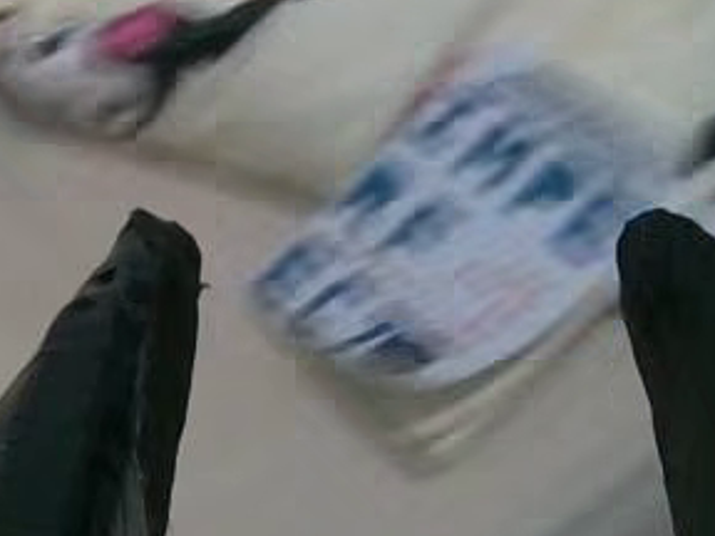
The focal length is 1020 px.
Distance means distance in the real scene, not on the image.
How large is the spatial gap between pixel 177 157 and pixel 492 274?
211mm

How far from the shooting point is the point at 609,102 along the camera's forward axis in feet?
1.765

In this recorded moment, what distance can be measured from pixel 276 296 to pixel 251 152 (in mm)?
92

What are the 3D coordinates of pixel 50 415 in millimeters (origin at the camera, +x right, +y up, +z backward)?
(-22, -10, -72)

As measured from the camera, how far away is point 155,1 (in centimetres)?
59.1

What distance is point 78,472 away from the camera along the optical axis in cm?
6.8

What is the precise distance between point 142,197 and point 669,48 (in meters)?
0.309

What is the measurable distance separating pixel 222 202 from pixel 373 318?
0.458ft

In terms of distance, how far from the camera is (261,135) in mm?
562

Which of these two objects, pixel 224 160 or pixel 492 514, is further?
pixel 224 160

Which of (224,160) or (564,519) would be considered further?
(224,160)

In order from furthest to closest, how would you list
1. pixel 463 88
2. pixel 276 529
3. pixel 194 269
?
1. pixel 463 88
2. pixel 276 529
3. pixel 194 269

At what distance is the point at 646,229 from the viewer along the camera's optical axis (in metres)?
0.108

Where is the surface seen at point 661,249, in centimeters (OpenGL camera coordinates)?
(3.0, 0.2, -10.2)

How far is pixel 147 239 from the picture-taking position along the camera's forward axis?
95 millimetres

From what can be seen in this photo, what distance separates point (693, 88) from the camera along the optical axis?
0.540 m

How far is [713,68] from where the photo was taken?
0.545 metres

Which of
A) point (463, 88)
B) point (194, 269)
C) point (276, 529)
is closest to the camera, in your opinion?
point (194, 269)

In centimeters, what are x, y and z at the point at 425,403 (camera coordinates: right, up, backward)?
(3.1, -6.2, -48.5)

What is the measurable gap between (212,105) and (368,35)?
0.095 metres

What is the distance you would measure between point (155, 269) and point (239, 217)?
1.637 ft

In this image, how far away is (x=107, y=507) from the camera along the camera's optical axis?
68 mm
